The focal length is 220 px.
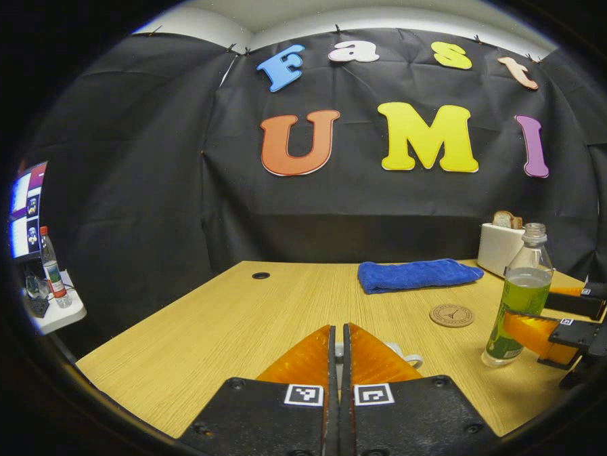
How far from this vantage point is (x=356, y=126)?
2.175 feet

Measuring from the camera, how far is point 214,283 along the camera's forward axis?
0.559 meters

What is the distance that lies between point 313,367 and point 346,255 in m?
0.630

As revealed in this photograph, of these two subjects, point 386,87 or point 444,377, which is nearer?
point 444,377

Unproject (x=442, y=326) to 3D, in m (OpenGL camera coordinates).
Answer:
(0.228, -0.189, -0.271)

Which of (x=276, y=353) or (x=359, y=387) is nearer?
(x=359, y=387)

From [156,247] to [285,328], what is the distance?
0.626 m

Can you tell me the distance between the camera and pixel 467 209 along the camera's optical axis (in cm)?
54.6

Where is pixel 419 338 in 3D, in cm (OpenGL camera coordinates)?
(17.3, -19.5, -25.7)

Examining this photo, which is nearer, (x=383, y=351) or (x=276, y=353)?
(x=383, y=351)

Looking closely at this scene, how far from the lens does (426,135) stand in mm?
574

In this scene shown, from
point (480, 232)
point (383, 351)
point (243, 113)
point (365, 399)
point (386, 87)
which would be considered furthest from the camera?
point (243, 113)

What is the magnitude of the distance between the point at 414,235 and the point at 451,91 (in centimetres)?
66.4

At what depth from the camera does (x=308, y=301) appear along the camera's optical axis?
44.3cm

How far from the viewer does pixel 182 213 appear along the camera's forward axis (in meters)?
0.760

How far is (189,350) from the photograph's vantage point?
248 millimetres

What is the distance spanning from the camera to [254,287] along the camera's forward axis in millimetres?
534

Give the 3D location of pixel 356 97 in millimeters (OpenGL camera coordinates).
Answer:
(172, 562, -657)

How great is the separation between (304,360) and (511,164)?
34.36 inches

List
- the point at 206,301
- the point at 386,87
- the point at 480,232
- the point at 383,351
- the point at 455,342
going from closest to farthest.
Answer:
the point at 383,351, the point at 455,342, the point at 206,301, the point at 480,232, the point at 386,87

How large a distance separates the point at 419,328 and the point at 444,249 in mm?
426

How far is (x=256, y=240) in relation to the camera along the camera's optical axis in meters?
0.817

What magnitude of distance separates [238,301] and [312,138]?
0.637m
